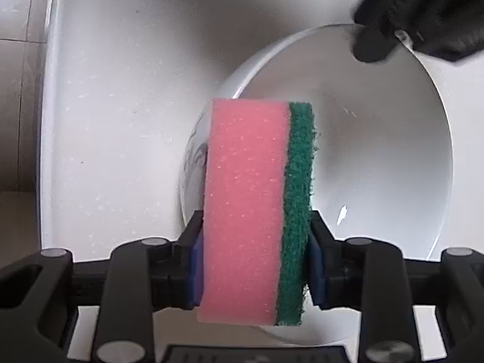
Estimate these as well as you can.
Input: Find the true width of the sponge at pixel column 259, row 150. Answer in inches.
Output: around 1.1 inches
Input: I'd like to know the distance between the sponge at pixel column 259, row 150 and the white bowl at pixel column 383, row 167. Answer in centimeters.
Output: around 16.3 centimeters
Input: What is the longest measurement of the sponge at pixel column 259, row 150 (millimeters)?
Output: around 60 millimeters
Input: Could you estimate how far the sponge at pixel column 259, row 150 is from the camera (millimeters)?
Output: around 121 millimeters
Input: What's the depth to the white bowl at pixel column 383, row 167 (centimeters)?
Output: around 26.4 centimeters
